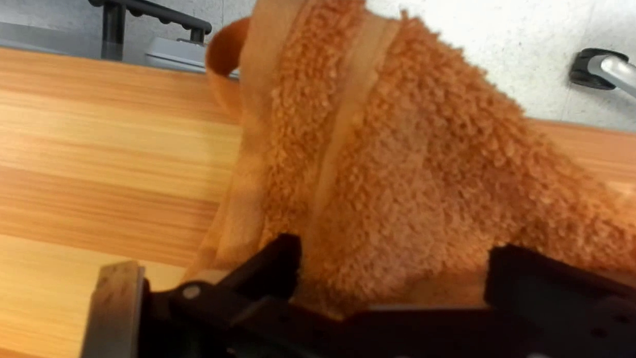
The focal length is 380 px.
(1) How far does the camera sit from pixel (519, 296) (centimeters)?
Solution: 11.1
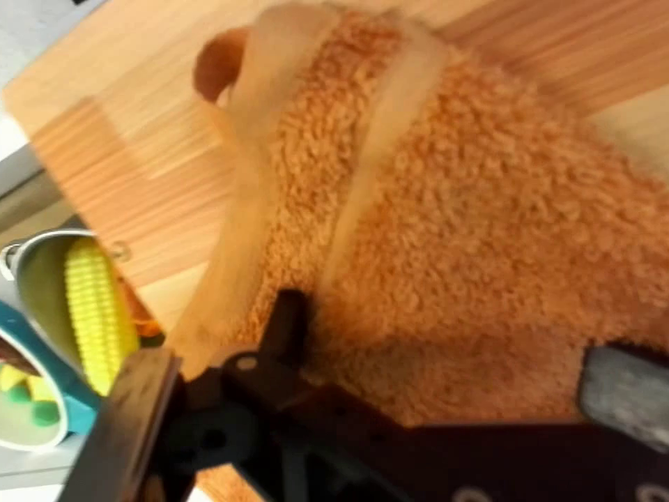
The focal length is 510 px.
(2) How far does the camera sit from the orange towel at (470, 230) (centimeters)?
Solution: 11.9
